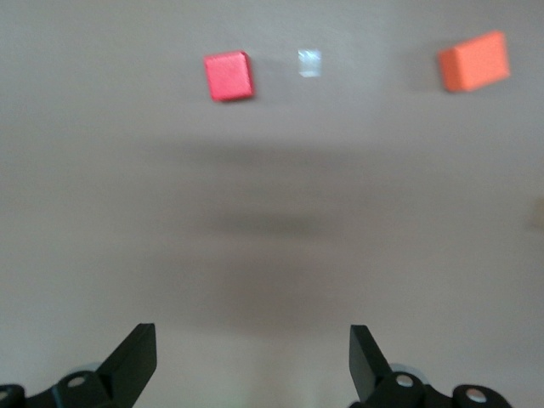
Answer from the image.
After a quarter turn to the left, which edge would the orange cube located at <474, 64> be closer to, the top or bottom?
Top.
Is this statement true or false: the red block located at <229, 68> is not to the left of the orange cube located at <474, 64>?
False.
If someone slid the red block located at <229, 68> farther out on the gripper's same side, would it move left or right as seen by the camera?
Left.
